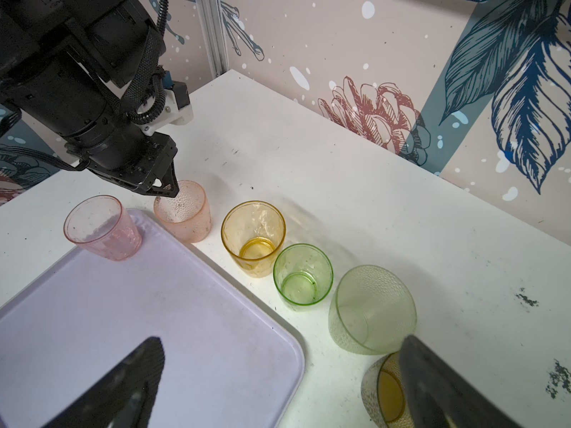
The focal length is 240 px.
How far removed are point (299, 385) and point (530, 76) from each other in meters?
0.500

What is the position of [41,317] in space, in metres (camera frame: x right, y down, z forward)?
(-0.338, 0.135, 0.331)

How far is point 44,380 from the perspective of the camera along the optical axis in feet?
0.969

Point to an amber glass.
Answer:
[254, 237]

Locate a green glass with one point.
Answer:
[302, 275]

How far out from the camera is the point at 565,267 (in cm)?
38.7

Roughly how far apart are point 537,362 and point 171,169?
1.771ft

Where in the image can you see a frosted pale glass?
[372,310]

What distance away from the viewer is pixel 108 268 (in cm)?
36.9

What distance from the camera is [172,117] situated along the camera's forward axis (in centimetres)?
30.4

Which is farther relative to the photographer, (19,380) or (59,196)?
(59,196)

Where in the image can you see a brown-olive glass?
(381, 390)

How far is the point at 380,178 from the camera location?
1.562 ft

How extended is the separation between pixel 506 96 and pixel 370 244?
291 millimetres

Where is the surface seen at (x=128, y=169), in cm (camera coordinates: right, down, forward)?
(-17.6, -4.7, 26.7)

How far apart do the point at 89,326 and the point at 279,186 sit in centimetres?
34.9

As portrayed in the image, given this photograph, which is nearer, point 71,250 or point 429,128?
point 71,250

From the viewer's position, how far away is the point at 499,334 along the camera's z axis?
33.6 cm

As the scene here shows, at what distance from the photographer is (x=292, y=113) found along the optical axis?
57.5cm

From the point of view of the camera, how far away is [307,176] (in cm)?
47.6

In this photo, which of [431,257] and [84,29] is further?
[431,257]
